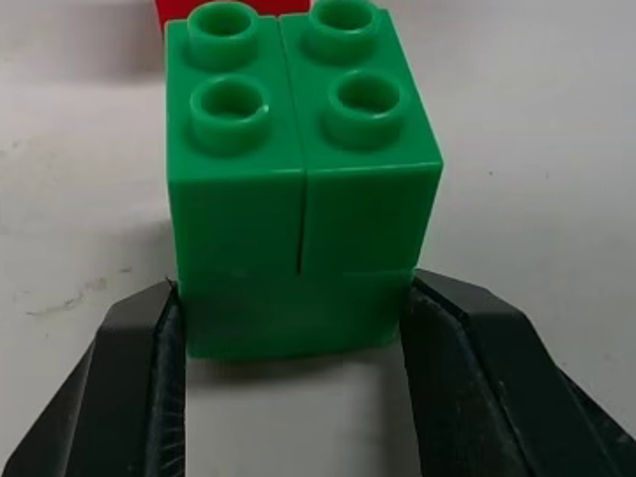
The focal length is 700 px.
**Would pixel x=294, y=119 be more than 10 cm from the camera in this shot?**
No

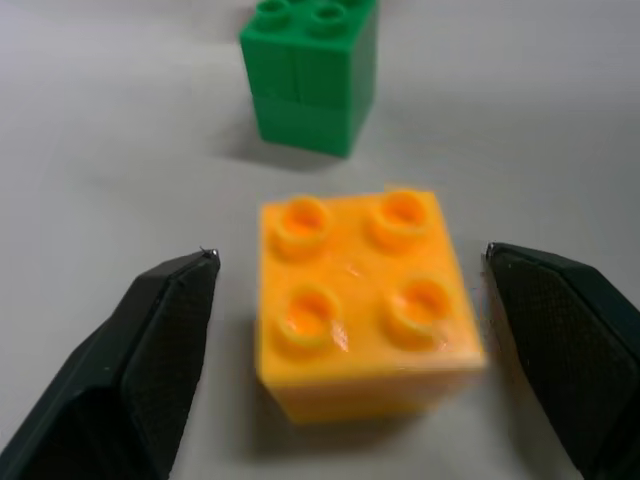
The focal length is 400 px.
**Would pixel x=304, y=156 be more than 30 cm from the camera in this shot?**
No

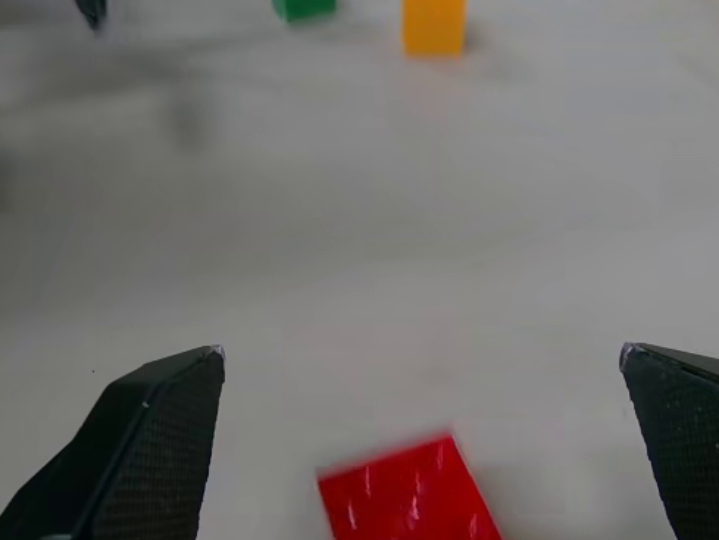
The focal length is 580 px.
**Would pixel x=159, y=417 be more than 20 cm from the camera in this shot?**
No

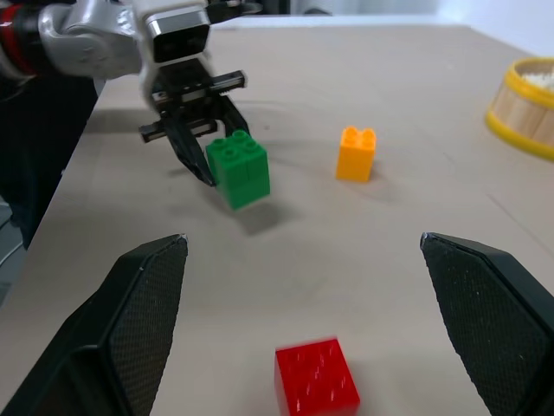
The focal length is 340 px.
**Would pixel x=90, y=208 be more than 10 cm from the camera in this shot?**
Yes

